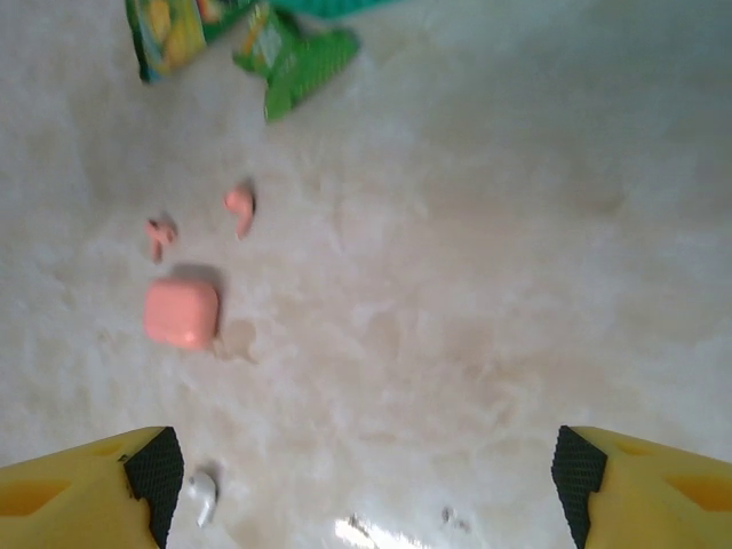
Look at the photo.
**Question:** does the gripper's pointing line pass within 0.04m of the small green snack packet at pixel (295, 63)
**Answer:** Nope.

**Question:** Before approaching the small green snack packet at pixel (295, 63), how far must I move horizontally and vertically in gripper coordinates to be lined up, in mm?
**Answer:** Left 40mm and up 72mm.

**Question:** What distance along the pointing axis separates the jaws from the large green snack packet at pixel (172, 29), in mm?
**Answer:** 289mm.

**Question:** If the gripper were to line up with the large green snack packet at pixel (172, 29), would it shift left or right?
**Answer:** Left.

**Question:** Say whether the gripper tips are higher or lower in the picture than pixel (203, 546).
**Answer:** Higher.

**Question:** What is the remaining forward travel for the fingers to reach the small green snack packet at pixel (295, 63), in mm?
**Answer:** 212mm.

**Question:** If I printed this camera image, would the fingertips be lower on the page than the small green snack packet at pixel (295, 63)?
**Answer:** Yep.

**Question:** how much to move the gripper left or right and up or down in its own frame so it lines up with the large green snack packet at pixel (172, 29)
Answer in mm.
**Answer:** Left 135mm and up 95mm.

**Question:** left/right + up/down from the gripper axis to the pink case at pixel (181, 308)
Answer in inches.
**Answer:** Left 4.5in and down 2.6in.

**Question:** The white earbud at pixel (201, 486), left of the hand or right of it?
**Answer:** Left.

